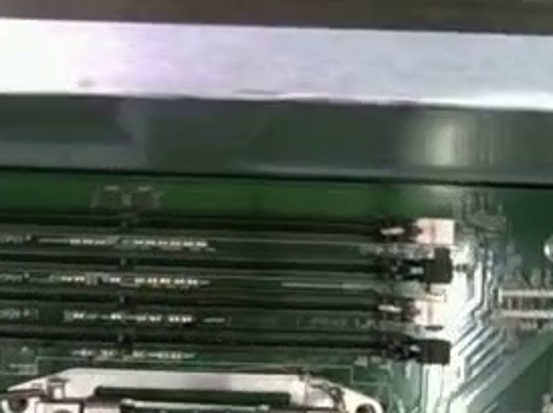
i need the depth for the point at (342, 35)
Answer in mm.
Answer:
71 millimeters
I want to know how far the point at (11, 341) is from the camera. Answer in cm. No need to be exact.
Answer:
21 centimeters
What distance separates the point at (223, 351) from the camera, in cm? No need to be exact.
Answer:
22 centimeters
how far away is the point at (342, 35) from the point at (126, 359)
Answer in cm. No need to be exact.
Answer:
16 centimeters
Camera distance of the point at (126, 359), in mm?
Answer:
212 millimeters
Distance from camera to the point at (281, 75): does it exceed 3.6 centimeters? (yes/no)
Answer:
yes
